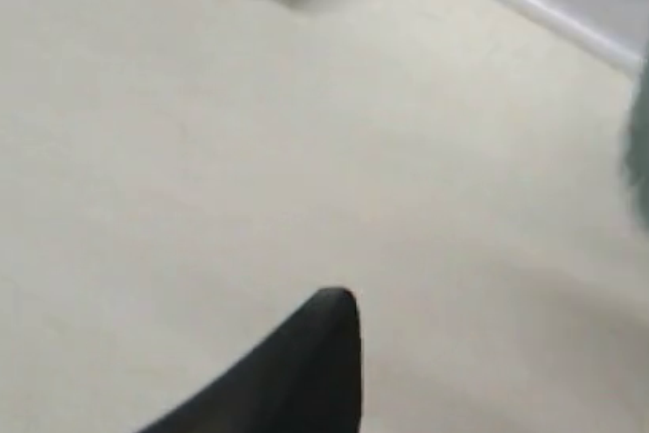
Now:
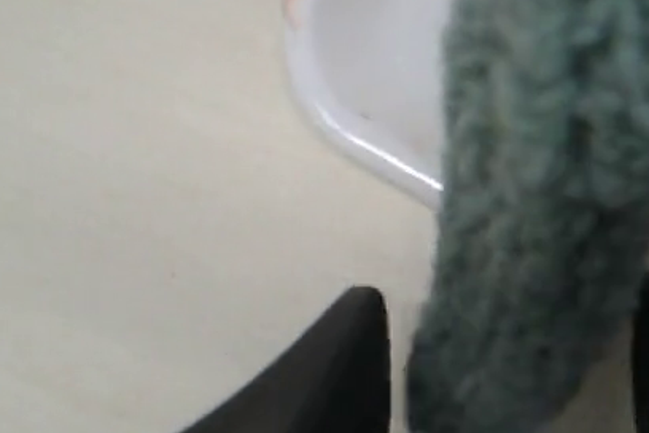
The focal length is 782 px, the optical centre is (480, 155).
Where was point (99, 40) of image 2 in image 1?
out of view
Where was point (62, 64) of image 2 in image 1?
out of view
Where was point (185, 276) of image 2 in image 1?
out of view
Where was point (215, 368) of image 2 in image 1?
out of view
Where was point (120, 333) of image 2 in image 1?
out of view
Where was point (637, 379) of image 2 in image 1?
on the gripper
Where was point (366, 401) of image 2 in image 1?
on the gripper
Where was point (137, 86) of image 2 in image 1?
out of view
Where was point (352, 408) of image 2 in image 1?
on the gripper
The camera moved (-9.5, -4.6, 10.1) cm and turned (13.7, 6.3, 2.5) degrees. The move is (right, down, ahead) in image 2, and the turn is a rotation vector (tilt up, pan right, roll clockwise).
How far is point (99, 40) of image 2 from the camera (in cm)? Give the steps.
Same point in image 1: out of view, so can't triangulate
Depth by eye ≈ 17.6 cm
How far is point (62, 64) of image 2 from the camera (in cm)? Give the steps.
Same point in image 1: out of view, so can't triangulate
Depth by eye ≈ 17.6 cm
